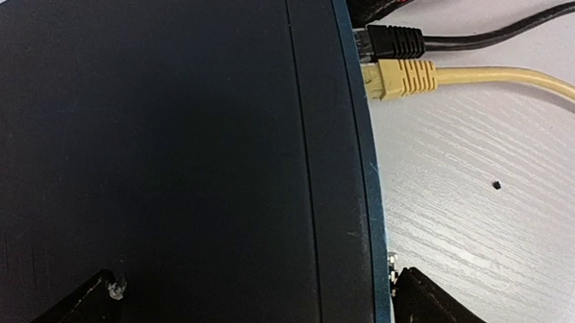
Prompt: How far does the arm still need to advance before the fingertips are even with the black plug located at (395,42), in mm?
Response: 64 millimeters

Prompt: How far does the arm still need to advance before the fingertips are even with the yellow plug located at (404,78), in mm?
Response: 56 millimeters

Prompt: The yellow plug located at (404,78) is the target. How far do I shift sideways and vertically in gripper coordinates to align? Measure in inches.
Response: 2.3 inches to the right, then 2.1 inches up

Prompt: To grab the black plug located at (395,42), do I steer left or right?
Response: Right

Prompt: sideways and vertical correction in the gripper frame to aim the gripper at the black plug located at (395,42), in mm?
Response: 56 millimeters to the right, then 66 millimeters up

